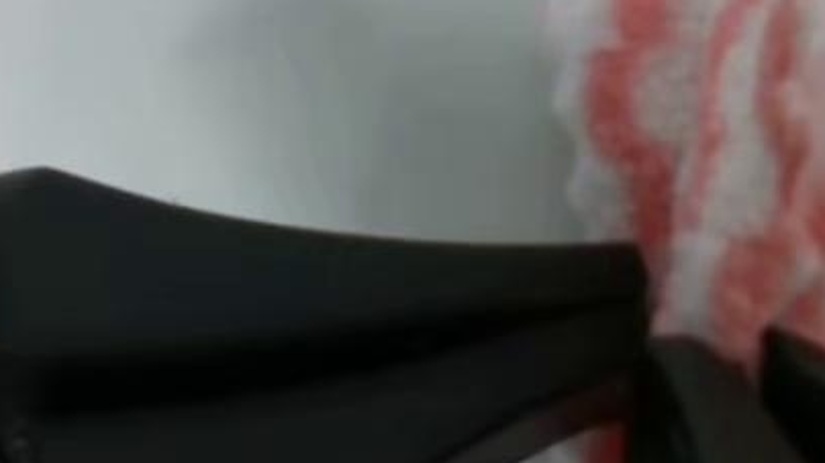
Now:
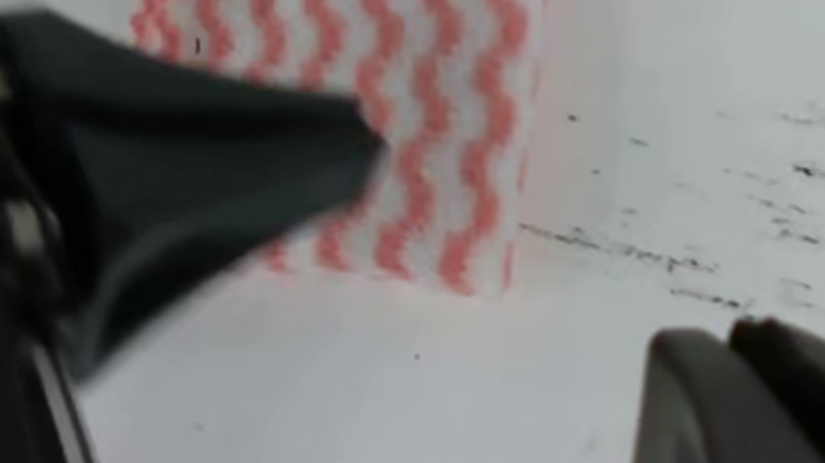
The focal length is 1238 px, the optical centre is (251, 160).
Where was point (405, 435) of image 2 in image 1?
out of view
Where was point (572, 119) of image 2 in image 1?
out of view
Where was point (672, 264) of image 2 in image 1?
out of view
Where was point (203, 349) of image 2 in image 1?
out of view
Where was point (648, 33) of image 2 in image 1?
out of view
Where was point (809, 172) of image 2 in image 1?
out of view
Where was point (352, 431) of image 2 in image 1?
out of view
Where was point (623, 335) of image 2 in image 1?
out of view
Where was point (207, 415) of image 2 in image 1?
out of view
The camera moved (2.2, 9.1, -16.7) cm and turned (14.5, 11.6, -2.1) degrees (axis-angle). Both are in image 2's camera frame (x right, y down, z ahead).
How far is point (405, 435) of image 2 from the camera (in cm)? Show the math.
In image 1: out of view, so can't triangulate
Estimated depth ≈ 28.3 cm
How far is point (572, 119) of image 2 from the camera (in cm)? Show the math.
In image 1: out of view, so can't triangulate
Estimated depth ≈ 28.7 cm
